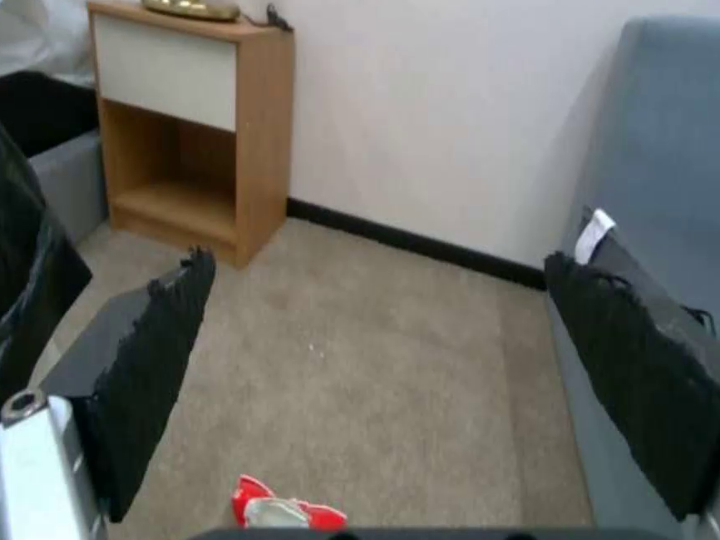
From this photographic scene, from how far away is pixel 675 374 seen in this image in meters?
0.08

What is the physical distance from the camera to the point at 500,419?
2.682 ft

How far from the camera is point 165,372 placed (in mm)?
92

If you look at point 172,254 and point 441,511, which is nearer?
point 441,511

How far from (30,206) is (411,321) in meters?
0.81

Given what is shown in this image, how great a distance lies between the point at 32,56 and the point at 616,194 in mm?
1279

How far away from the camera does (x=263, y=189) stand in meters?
1.11

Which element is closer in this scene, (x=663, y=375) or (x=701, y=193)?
(x=663, y=375)

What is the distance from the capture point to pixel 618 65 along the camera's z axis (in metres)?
0.97

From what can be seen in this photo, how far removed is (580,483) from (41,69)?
1.28 meters

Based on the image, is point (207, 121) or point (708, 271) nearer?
point (708, 271)

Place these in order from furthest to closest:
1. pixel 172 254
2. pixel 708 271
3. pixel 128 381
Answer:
pixel 172 254, pixel 708 271, pixel 128 381

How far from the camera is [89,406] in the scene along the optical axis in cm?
6.8

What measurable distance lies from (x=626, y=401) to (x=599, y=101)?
1.15 m

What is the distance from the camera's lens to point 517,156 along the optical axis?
1.13 metres

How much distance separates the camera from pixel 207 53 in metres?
0.89

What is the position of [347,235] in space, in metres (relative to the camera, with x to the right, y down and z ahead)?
(-0.041, -0.081, 1.280)

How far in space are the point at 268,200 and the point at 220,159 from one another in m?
0.26

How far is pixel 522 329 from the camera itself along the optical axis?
105.4cm

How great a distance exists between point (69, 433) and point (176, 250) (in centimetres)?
110.0

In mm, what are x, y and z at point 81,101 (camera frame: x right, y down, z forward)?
(-711, -323, 1010)

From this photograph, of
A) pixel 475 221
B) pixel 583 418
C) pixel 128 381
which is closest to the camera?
pixel 128 381

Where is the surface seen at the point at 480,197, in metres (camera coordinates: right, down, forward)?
(0.349, -0.157, 1.181)
